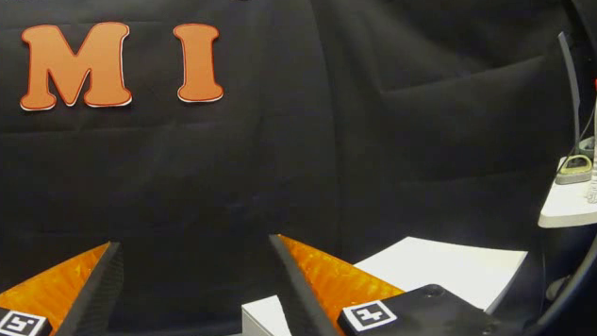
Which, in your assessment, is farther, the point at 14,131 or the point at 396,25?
the point at 396,25

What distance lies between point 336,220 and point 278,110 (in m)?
0.679

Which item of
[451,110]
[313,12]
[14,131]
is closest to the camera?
[14,131]

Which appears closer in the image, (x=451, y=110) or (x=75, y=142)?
(x=75, y=142)

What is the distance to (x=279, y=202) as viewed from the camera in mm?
1345

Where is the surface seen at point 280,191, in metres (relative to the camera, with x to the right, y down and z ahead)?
(-0.075, 0.115, 1.334)

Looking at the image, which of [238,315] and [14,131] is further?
[238,315]

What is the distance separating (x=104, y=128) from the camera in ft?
2.960

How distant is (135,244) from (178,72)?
2.674 ft

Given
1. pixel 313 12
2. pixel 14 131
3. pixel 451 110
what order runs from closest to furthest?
pixel 14 131 < pixel 451 110 < pixel 313 12

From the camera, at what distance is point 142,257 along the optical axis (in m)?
1.100

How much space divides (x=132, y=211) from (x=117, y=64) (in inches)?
25.41

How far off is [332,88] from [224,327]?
151.7 centimetres

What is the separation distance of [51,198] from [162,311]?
82.6 cm

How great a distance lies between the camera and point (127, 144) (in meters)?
0.962

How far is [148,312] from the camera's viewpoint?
1.195 metres

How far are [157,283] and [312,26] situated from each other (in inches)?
60.93

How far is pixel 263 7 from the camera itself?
1173 mm

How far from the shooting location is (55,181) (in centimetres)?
84.8

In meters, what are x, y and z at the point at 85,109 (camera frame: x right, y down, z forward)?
(-0.731, -0.215, 0.847)

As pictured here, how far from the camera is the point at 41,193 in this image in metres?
0.833

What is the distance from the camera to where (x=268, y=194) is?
4.309 ft

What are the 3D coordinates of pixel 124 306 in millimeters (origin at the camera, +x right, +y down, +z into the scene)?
(-718, 803, 1127)
